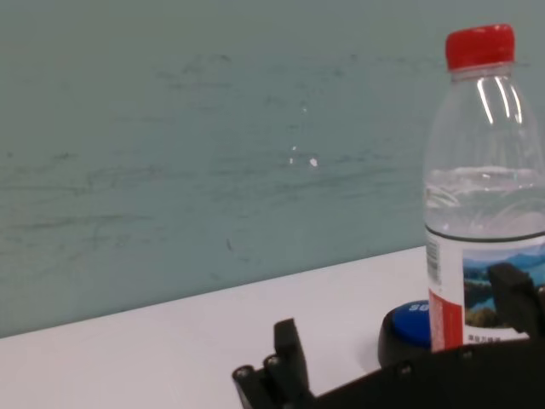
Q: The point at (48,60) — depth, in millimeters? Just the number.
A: 457
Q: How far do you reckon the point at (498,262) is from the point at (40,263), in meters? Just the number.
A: 0.412
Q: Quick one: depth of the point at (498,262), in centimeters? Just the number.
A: 24.9
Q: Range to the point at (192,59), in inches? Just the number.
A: 19.6
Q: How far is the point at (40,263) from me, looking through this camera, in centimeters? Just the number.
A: 49.0
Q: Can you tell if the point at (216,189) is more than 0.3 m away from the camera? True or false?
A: true
